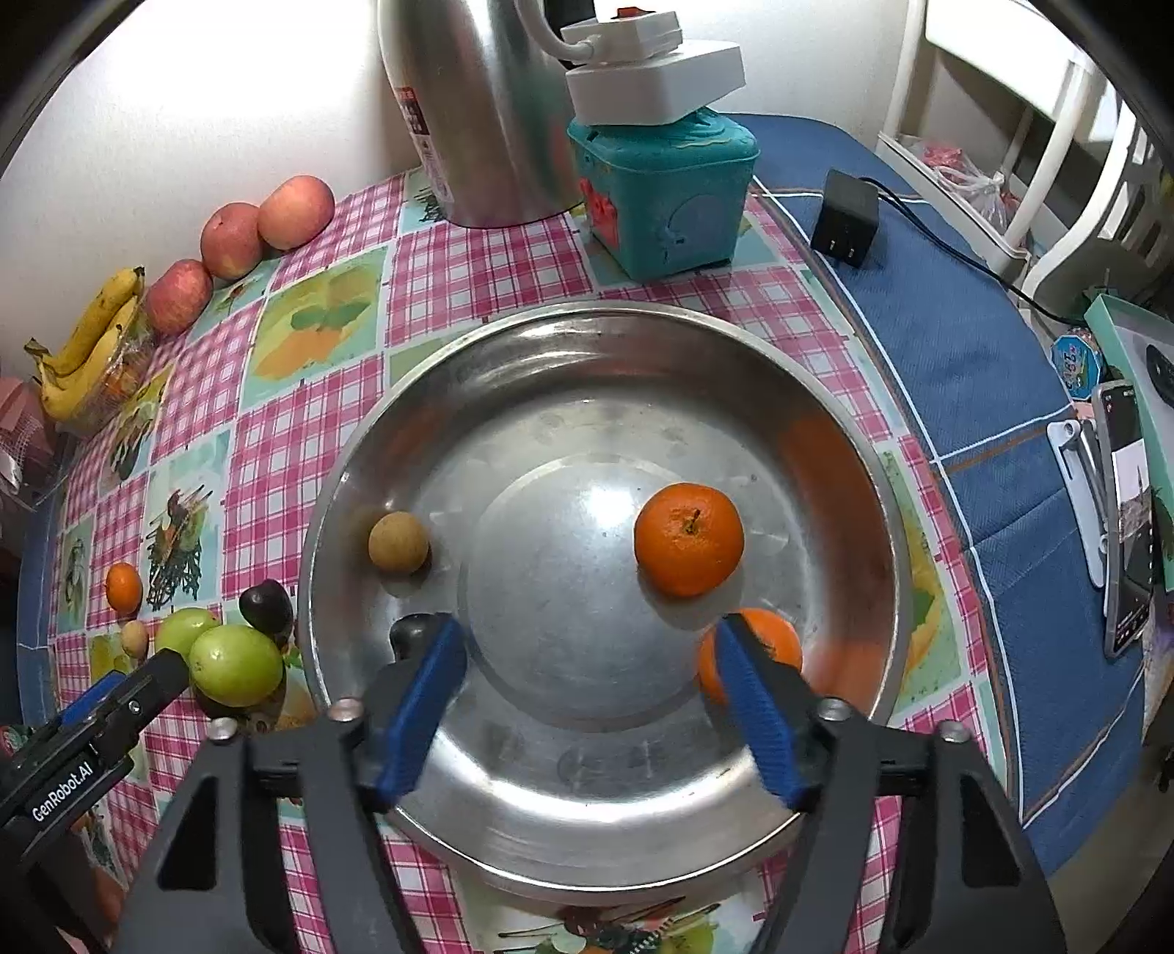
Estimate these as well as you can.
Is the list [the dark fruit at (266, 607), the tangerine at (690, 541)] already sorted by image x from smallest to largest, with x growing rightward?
Yes.
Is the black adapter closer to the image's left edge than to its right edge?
No.
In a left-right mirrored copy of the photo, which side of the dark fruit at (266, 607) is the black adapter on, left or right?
Left.
